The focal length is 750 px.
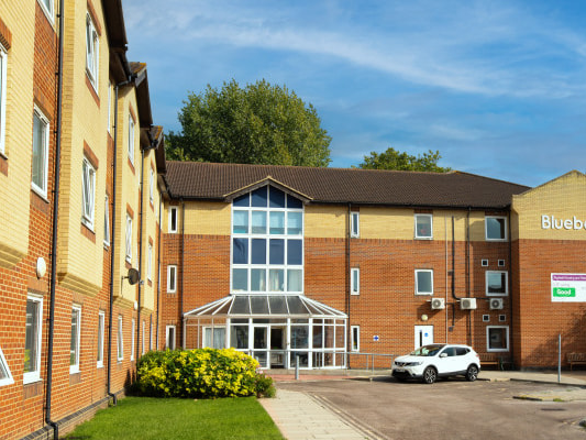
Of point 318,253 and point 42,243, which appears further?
point 318,253

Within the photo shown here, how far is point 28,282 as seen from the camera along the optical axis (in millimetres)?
10229

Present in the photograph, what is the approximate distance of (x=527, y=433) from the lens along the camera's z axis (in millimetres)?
14794

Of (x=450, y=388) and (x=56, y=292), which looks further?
(x=450, y=388)

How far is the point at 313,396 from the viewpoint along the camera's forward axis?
22.0 metres

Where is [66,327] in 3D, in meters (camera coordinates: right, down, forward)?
(-3.87, 1.83, 12.84)

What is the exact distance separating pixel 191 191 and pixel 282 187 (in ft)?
13.7

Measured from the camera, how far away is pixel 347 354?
3475 cm

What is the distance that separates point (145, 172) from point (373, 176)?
1767cm

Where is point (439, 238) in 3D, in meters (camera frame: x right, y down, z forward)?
(7.07, 0.88, 36.34)

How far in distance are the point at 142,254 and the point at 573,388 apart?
15.5 m

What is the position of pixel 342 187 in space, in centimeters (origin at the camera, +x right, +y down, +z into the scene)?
(246, -161, 3731)

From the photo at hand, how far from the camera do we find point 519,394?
77.4ft

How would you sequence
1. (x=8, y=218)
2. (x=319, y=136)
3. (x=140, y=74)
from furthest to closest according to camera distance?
(x=319, y=136)
(x=140, y=74)
(x=8, y=218)

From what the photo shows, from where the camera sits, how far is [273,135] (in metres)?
54.9

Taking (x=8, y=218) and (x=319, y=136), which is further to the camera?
(x=319, y=136)

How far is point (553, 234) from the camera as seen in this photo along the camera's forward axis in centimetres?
3580

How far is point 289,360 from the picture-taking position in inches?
1320

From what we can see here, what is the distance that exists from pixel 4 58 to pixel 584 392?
21.6 metres

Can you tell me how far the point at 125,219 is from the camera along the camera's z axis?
753 inches

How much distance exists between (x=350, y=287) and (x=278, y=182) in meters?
5.98

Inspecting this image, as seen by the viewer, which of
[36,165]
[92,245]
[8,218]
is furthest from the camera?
[92,245]

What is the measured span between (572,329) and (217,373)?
21.5 metres
